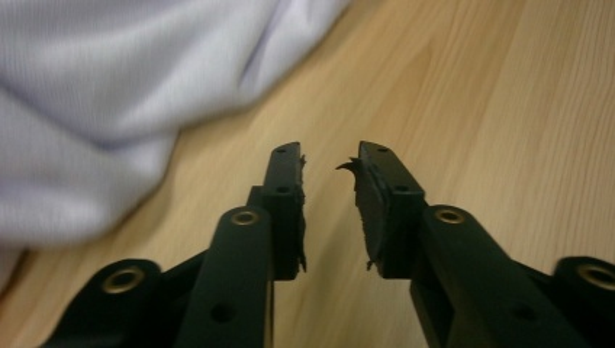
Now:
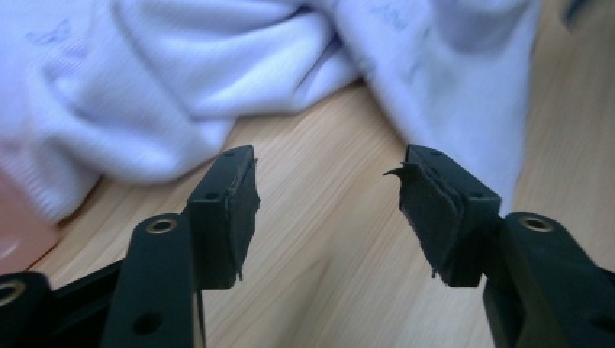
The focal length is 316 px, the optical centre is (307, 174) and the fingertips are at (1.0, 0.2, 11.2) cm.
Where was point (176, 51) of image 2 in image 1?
[67, 68]
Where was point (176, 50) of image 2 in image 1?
[67, 66]
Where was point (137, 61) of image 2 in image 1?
[6, 102]
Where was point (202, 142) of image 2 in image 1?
[134, 175]
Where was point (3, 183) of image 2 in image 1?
out of view
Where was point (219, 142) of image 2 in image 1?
[159, 168]
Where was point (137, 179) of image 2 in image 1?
[65, 241]
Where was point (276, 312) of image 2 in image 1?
out of view
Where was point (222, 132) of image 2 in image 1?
[161, 154]
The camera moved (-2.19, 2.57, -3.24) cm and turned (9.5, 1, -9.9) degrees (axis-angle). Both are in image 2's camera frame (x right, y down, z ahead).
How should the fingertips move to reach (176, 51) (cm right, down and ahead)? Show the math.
Match in image 1: (67, 68)
Lens distortion: small
Corrected for the turn = (67, 68) rotated by (-9.5, -1, 9.9) degrees = (87, 85)
Parallax in x = 87 - 176 = -89 px
Pixels from centre = 87 - 307 = -220 px
Depth = (focal length * move right - pixels from centre * move ahead) / parallax = (316 * (-2.19) - (-220) * (-3.24)) / (-89) = (-692.04 - 712.8) / (-89) = -1404.84 / (-89) = 15.8 cm
Right of the camera = (x - centre x) * depth / focal length = (176 - 307) * 15.8 / 316 = -6.6 cm
Down from the camera = (y - centre y) * depth / focal length = (51 - 174) * 15.8 / 316 = -6.2 cm
From the fingertips = (right, down, depth) - fingertips = (-6.6, -6.2, 15.8) - (1.0, 0.2, 11.2) = (-7.6, -6.4, 4.6) cm
Between the fingers? no
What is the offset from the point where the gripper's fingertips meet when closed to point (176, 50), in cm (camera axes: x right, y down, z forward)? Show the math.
Match in image 1: (67, 66)
Lens distortion: small
Corrected for the turn = (67, 66) rotated by (-9.5, -1, 9.9) degrees = (88, 83)
Parallax in x = 88 - 176 = -88 px
Pixels from centre = 88 - 307 = -219 px
Depth = (focal length * move right - pixels from centre * move ahead) / parallax = (316 * (-2.19) - (-219) * (-3.24)) / (-88) = (-692.04 - 709.56) / (-88) = -1401.6 / (-88) = 15.9 cm
Right of the camera = (x - centre x) * depth / focal length = (176 - 307) * 15.9 / 316 = -6.6 cm
Down from the camera = (y - centre y) * depth / focal length = (50 - 174) * 15.9 / 316 = -6.2 cm
From the fingertips = (right, down, depth) - fingertips = (-6.6, -6.2, 15.9) - (1.0, 0.2, 11.2) = (-7.6, -6.4, 4.7) cm
Between the fingers? no
